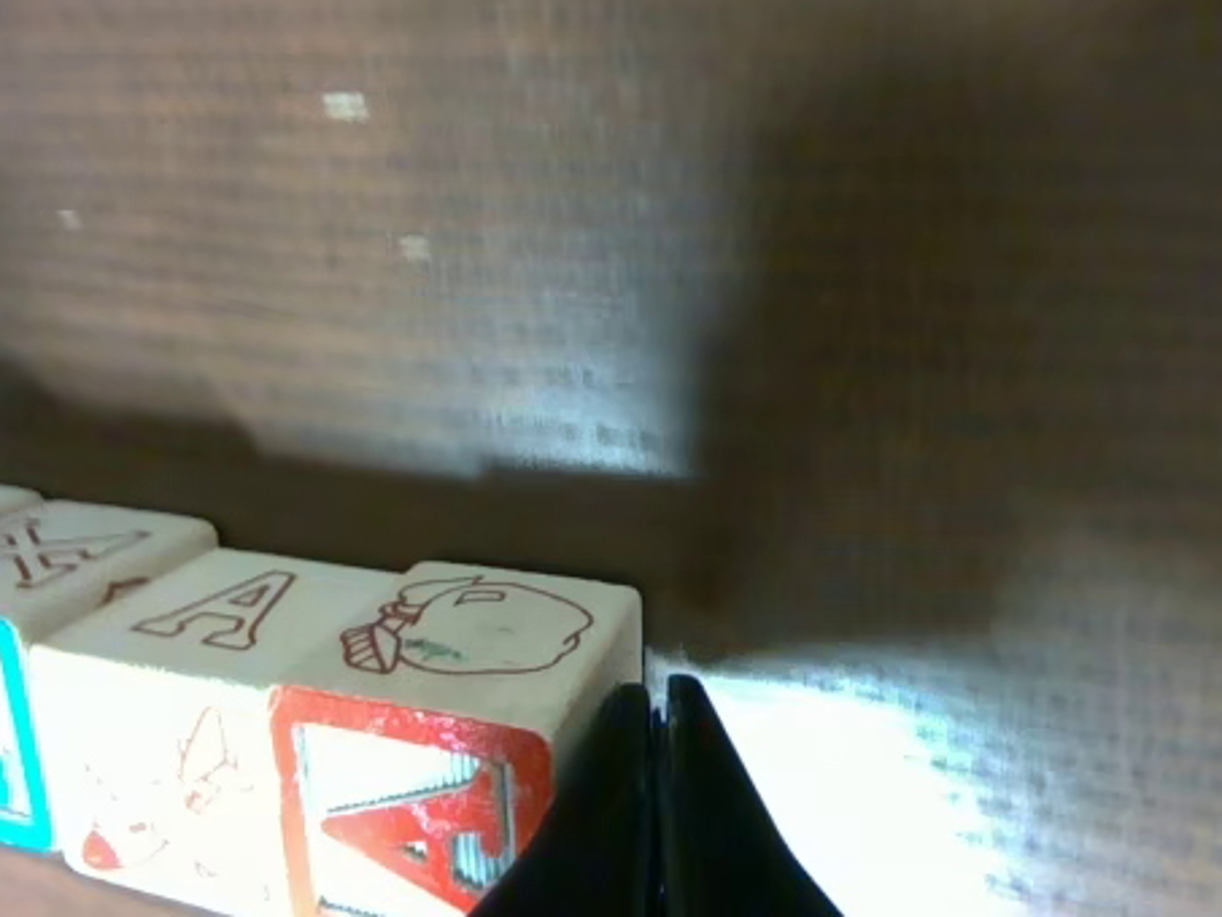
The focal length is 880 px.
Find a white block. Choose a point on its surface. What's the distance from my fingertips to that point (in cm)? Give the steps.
Where the fingertips would meet: pixel (634, 754), depth ≈ 9.5 cm
White block: pixel (432, 716), depth ≈ 8.0 cm
Forward = object depth - fingertip depth = 8.0 - 9.5 = -1.5 cm
Right of the fingertips ≈ -1.8 cm
Down from the fingertips ≈ -0.9 cm
Total distance = √(forward² + right² + down²) = √((-1.5)² + (-1.8)² + (-0.9)²) = 2.5 cm
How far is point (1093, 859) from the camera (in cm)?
9.9
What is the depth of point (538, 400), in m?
0.102
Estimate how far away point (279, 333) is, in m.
0.109
